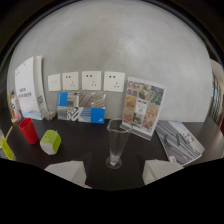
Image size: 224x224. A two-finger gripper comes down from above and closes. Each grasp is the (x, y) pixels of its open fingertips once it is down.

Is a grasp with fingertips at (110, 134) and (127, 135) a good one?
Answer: No

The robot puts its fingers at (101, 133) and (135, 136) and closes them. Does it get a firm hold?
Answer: Yes

